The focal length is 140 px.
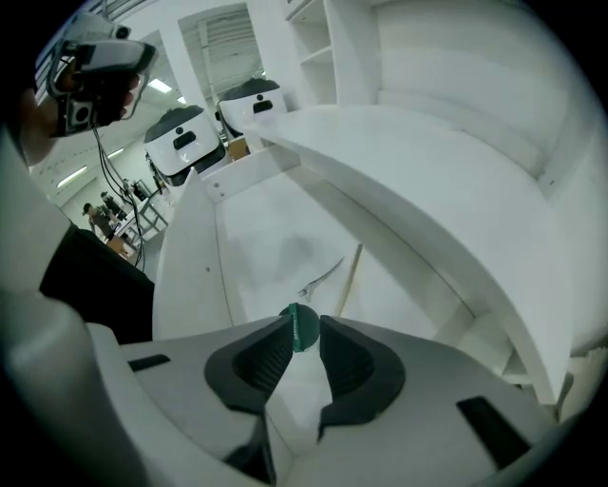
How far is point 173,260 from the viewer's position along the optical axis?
0.13 metres

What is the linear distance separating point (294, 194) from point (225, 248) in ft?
0.63

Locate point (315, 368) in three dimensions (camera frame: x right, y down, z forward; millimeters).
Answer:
(12, 140, 135)

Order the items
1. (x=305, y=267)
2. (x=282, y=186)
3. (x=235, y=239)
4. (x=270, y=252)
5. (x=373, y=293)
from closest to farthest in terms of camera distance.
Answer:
(x=373, y=293) < (x=305, y=267) < (x=270, y=252) < (x=235, y=239) < (x=282, y=186)

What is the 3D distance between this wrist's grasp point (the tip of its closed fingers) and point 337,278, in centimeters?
10.3

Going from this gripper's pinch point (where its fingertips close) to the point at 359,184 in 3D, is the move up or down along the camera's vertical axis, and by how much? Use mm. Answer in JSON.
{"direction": "up", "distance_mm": 106}

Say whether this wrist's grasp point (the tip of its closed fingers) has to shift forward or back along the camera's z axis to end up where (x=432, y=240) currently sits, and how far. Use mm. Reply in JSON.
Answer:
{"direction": "back", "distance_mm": 33}

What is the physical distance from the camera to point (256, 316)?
0.18 meters

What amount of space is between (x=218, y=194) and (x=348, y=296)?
1.338 ft

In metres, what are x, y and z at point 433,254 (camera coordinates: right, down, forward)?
(0.181, 0.012, 0.164)

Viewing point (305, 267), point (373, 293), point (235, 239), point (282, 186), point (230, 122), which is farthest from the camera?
point (230, 122)

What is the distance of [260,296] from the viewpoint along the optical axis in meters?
0.20

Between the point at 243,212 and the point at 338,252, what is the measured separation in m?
0.24

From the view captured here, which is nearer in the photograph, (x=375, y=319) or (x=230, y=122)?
(x=375, y=319)

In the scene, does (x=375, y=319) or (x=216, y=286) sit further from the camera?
(x=216, y=286)

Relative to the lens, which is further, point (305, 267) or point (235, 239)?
point (235, 239)

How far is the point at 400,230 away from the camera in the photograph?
207 millimetres

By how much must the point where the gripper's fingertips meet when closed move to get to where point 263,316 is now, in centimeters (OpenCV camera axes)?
(-5.0, 4.1, 7.2)

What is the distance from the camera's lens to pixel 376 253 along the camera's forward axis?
205 mm

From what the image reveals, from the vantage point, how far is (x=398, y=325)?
14.4 cm

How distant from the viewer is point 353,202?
277 mm

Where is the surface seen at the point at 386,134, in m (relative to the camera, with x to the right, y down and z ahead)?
(0.118, -0.164, 0.163)

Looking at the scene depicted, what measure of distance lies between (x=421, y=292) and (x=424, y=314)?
3.0 centimetres

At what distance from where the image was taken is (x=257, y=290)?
0.20 metres

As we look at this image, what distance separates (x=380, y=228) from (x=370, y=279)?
0.313ft

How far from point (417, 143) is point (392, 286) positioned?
0.20 metres

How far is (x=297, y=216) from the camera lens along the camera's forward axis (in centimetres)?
27.9
